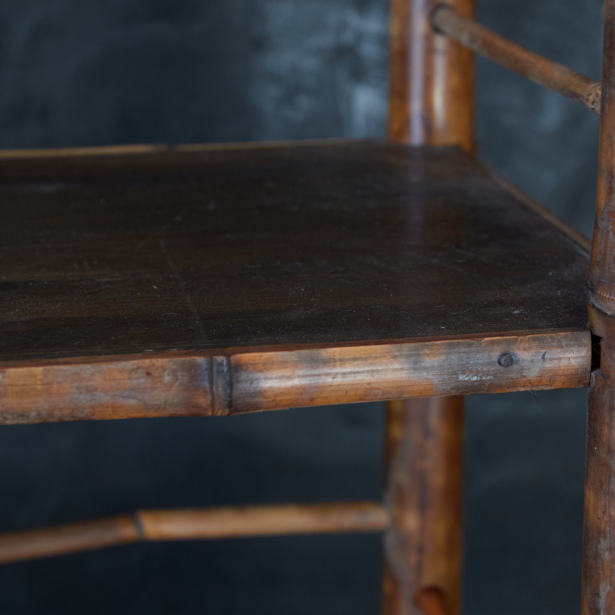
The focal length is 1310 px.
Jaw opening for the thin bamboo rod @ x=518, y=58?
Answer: Roughly 1.1 cm
